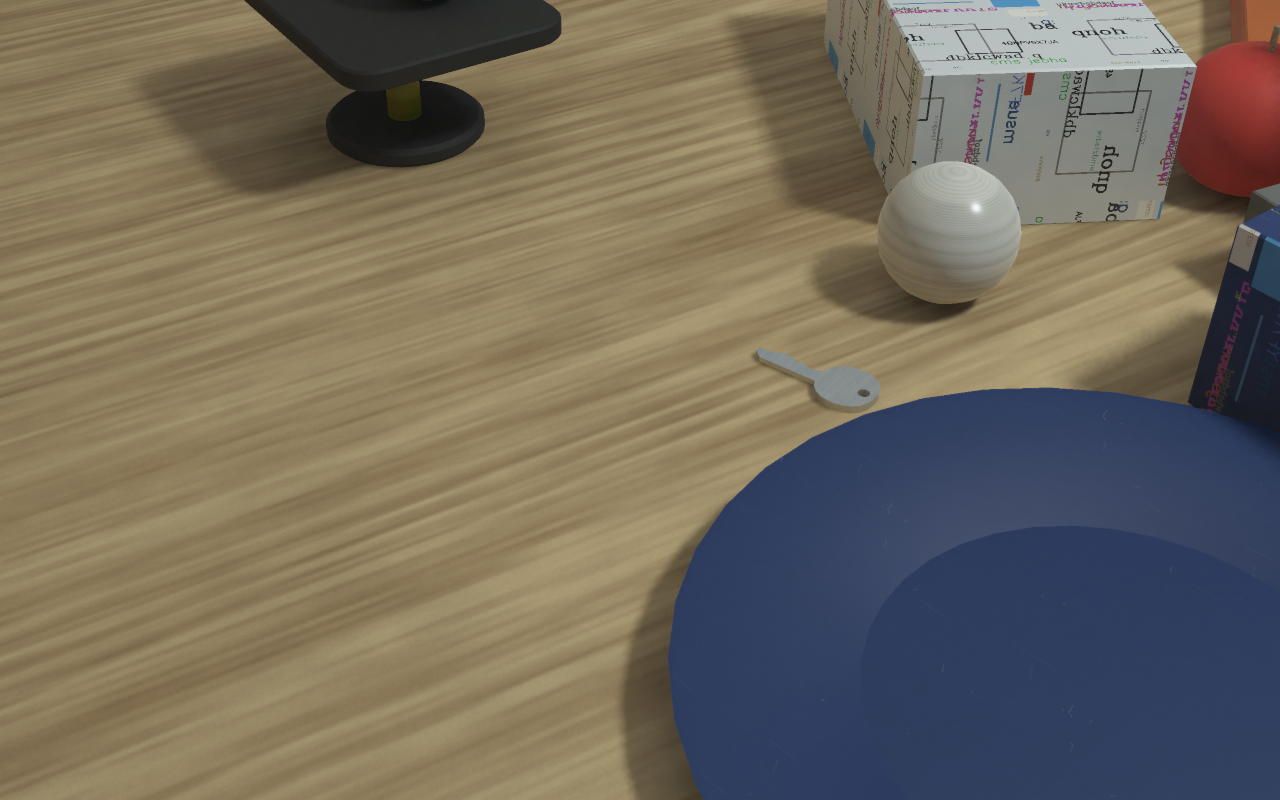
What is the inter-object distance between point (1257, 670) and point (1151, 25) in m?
0.274

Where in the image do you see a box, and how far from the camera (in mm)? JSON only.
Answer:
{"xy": [1020, 97], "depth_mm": 560}

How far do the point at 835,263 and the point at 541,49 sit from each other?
21.1 cm

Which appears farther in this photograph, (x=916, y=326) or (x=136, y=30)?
(x=136, y=30)

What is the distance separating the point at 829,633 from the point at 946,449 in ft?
0.268

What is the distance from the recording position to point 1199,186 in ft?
2.030

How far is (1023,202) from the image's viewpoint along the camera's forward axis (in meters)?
0.587

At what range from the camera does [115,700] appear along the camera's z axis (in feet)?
1.328

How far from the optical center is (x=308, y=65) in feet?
2.281

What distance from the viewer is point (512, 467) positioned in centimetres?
48.0

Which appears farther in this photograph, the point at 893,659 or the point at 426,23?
the point at 426,23

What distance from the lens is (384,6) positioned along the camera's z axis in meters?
0.601

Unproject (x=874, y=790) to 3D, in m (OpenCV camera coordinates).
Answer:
(0.056, 0.094, 0.376)

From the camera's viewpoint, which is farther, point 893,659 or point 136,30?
point 136,30

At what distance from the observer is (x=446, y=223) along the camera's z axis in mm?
591

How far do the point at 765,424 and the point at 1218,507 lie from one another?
137mm

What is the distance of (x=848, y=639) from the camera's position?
417mm

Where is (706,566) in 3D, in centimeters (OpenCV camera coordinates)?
(1.8, 4.5, 42.3)
